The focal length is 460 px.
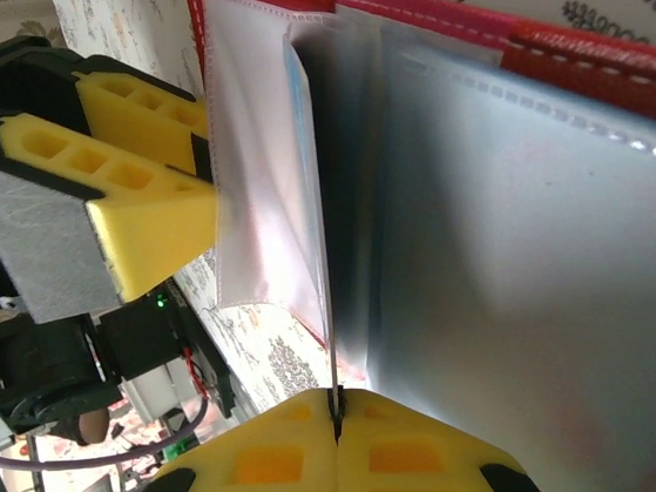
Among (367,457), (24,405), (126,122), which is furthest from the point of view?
(24,405)

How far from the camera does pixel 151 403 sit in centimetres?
87.1

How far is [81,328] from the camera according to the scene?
37.1cm

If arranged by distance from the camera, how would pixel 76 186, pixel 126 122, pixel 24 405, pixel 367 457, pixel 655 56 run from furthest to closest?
pixel 24 405, pixel 126 122, pixel 76 186, pixel 367 457, pixel 655 56

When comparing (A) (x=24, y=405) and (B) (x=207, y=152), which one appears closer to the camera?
(B) (x=207, y=152)

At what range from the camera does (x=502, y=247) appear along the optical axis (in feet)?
0.23

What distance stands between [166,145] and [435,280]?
107 millimetres

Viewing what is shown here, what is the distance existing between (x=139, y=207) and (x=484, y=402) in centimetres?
9.3

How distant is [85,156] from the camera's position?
0.408ft

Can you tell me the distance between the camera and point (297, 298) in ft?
0.45

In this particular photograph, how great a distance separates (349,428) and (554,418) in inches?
1.36

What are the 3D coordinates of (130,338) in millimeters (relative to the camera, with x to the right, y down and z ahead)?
(-163, 76, 379)

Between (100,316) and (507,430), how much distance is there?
1.222 feet

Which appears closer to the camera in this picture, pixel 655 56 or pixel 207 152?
pixel 655 56

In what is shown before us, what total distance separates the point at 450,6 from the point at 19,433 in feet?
1.35

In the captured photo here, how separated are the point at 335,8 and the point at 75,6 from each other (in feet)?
1.15

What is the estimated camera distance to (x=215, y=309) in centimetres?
30.1

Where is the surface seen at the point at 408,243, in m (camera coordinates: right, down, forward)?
(0.016, 0.000, 0.089)

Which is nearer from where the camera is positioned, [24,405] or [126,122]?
[126,122]

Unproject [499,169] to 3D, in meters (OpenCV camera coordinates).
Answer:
(0.024, -0.011, 0.065)

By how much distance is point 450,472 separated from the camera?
6.2cm

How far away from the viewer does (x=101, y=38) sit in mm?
299

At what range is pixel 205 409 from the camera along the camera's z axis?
1.405 ft
